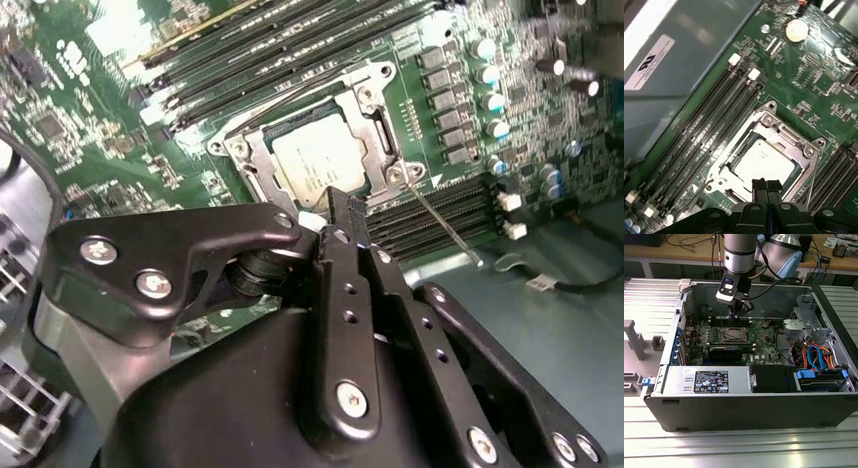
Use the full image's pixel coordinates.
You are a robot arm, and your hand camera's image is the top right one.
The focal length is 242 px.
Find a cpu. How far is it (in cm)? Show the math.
Pixel: (760, 161)
Edges: (747, 188), (778, 152)
Size in the image = sqrt((778 - 747)**2 + (188 - 152)**2) = 48 px
Actual size ~ 4.2 cm
Depth = focal length * actual size / size in the image = 242 * 4.2 / 48 = 21.2 cm
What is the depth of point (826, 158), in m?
0.219
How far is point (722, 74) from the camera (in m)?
0.216
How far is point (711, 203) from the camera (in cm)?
22.1
